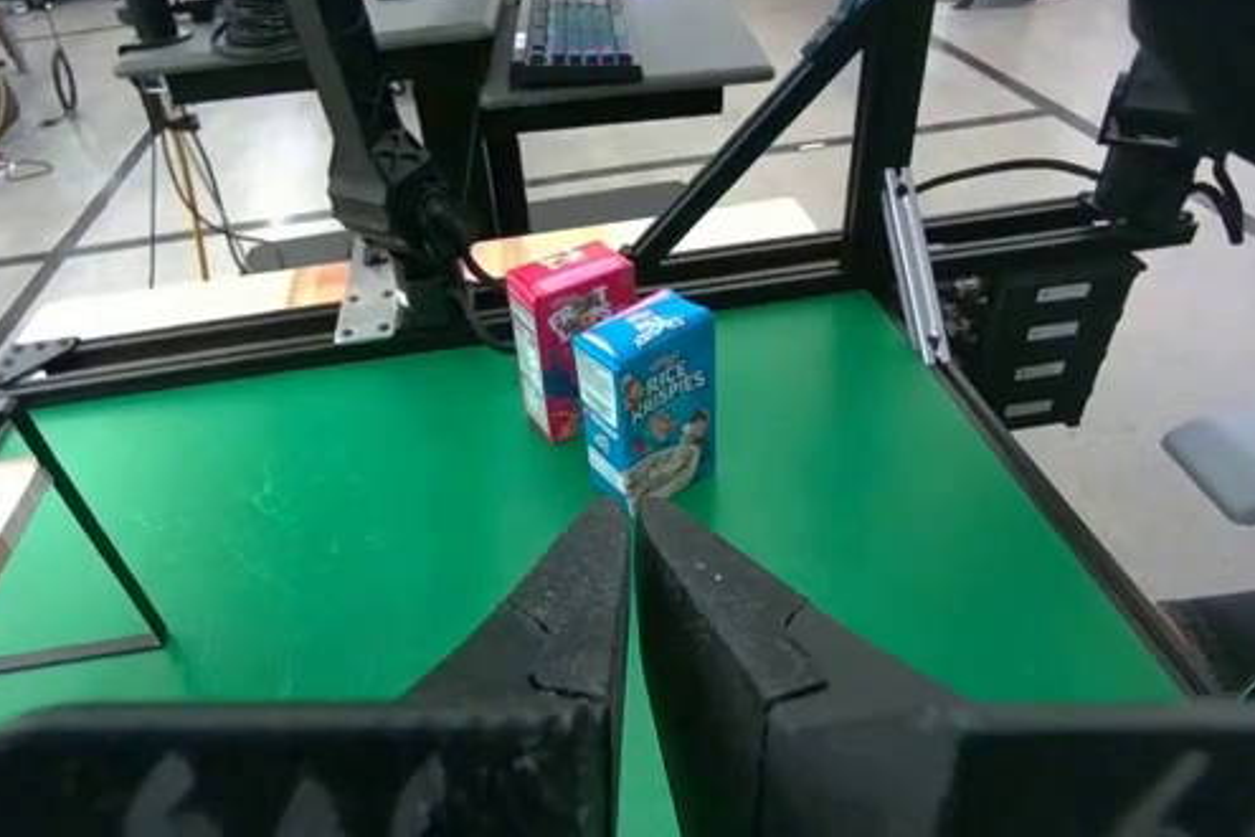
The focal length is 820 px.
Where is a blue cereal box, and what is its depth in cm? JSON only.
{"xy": [645, 356], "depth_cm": 45.2}
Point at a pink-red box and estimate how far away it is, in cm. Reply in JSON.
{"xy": [574, 287], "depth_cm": 51.5}
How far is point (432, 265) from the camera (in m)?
0.649
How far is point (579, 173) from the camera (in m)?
2.956
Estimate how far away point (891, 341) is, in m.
0.631
